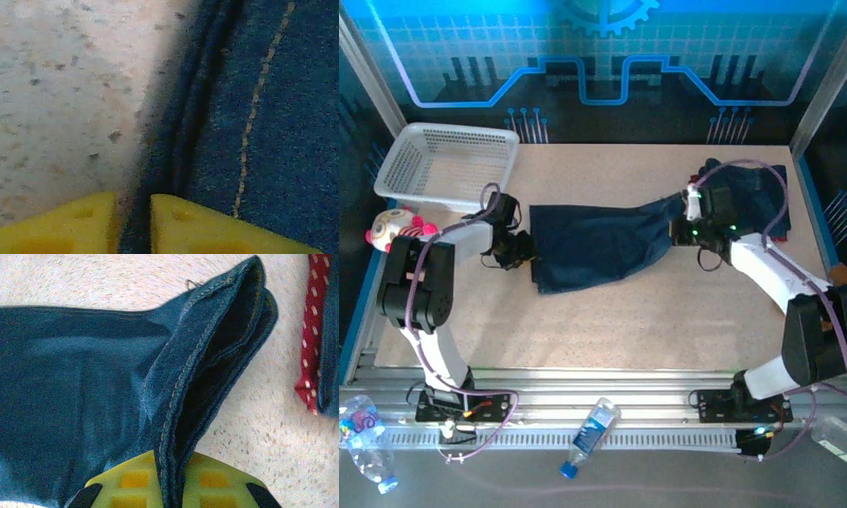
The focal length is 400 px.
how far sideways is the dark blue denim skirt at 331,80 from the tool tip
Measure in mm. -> Right: 51 mm
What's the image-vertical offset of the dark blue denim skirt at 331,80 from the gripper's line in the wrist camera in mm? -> Up: 24 mm
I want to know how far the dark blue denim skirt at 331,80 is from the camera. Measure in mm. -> About 101 mm
